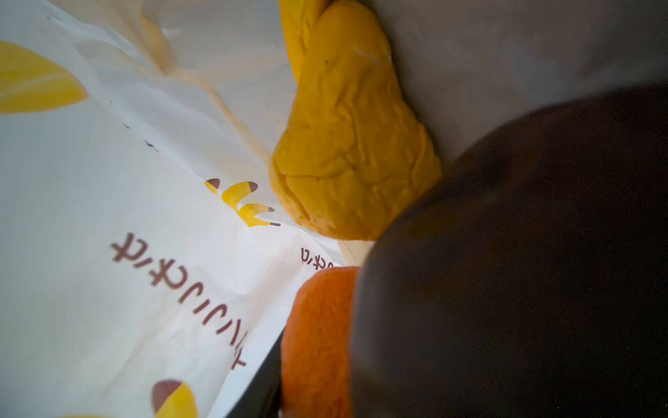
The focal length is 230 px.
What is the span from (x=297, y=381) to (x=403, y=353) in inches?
1.13

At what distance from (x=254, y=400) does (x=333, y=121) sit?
7.4 cm

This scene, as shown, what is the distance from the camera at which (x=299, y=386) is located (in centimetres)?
6.1

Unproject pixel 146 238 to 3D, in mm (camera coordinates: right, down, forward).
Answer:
(-63, 11, 75)

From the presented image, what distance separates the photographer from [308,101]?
0.07 metres

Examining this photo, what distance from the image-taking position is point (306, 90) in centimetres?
6.9

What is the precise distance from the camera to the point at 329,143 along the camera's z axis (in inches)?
2.68

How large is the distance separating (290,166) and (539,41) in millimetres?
62

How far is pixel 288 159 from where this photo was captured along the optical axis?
71 mm

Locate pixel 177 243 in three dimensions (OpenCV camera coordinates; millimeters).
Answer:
(-57, 14, 80)

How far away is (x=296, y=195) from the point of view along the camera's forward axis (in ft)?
0.24

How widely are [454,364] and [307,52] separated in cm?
8.7

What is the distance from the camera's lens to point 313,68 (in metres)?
0.07

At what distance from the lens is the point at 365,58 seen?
0.210 feet

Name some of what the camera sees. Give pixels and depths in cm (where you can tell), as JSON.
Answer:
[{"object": "round orange toy fruit", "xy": [317, 340]}, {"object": "blurred dark brown mass", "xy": [524, 271]}, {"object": "lemon", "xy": [354, 145], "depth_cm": 6.8}]
